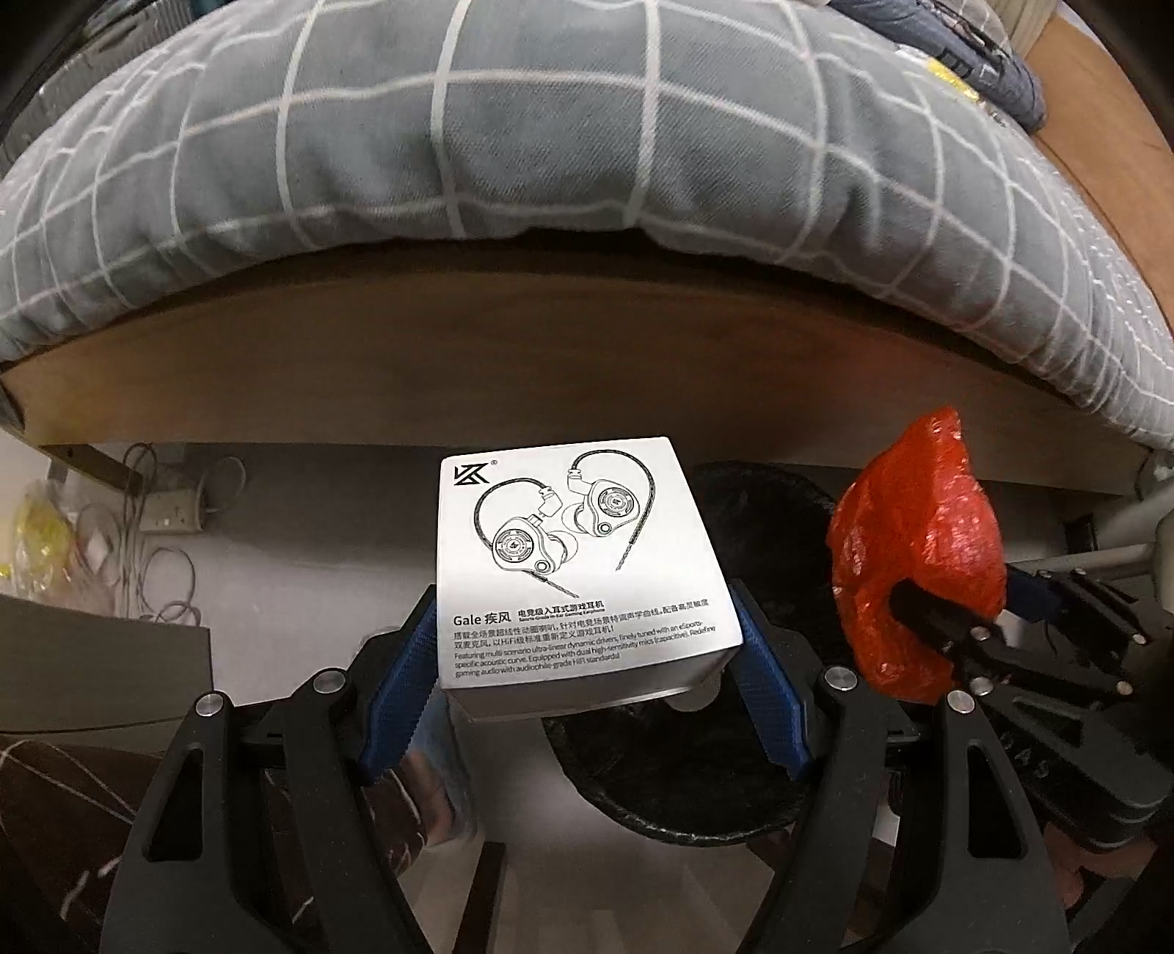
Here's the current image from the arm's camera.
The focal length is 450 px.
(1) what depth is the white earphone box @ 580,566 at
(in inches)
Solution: About 4.2 inches.
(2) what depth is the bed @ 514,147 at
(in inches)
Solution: About 3.2 inches.
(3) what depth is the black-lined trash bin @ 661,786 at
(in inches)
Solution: About 11.2 inches.
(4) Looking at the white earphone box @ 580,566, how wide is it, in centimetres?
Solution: I'd estimate 6.8 centimetres.
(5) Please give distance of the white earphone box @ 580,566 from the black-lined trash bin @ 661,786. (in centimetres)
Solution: I'd say 28.4 centimetres.
